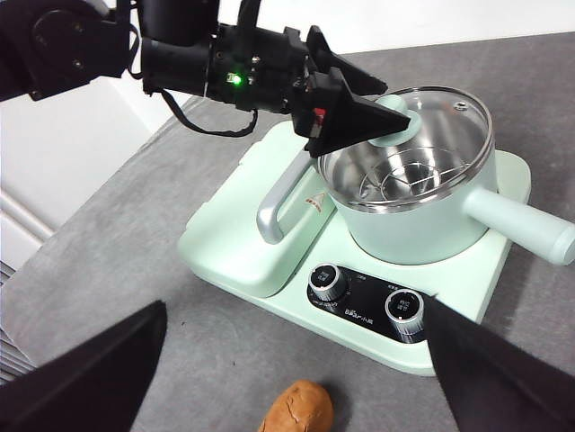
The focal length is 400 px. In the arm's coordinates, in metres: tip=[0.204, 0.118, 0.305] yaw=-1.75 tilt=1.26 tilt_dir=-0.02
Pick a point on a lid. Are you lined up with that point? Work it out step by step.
Lid: pixel (411, 166)
Going straight down, the gripper lands: below the picture
Error right in the picture ≈ 0.050 m
Error up in the picture ≈ 0.232 m
Picture right, in the arm's axes = (cos(yaw), sin(yaw)) = (cos(-1.75), sin(-1.75)) = (-0.178, -0.984)
Picture up, in the arm's axes = (-sin(yaw), cos(yaw)) = (0.984, -0.178)
Move = error right · picture right + error up · picture up = 0.050 · (-0.178, -0.984) + 0.232 · (0.984, -0.178) = (0.219, -0.090) m
Goal = tip + move = (0.204, 0.118) + (0.219, -0.090) = (0.423, 0.028) m
Distance to move = √(0.219² + (-0.090)²) = 0.237 m
Lined up (within 0.02 m)? 0.237 ≥ 0.02, so no
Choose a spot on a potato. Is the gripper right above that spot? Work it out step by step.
Potato: pixel (302, 409)
Going straight down, the gripper lands: below the picture
Error right in the picture ≈ -0.101 m
Error up in the picture ≈ 0.080 m
Picture right, in the arm's axes = (cos(yaw), sin(yaw)) = (cos(-1.75), sin(-1.75)) = (-0.178, -0.984)
Picture up, in the arm's axes = (-sin(yaw), cos(yaw)) = (0.984, -0.178)
Move = error right · picture right + error up · picture up = -0.101 · (-0.178, -0.984) + 0.080 · (0.984, -0.178) = (0.097, 0.085) m
Goal = tip + move = (0.204, 0.118) + (0.097, 0.085) = (0.301, 0.203) m
Distance to move = √(0.097² + 0.085²) = 0.129 m
Lined up (within 0.02 m)? 0.129 ≥ 0.02, so no
